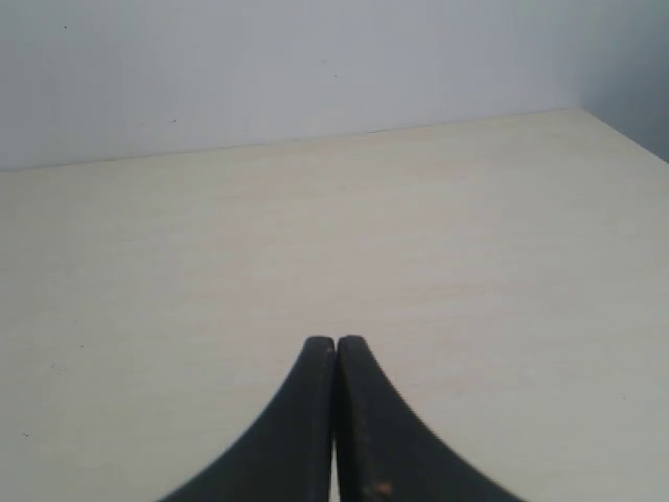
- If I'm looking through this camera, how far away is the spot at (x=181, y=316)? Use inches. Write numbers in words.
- sixteen inches
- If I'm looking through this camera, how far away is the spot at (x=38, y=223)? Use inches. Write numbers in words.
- twenty-one inches
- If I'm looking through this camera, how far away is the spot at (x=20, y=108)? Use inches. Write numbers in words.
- twenty-four inches
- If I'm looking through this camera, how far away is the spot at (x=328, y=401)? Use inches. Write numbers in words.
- four inches
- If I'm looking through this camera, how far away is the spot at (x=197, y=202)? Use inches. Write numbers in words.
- twenty-two inches
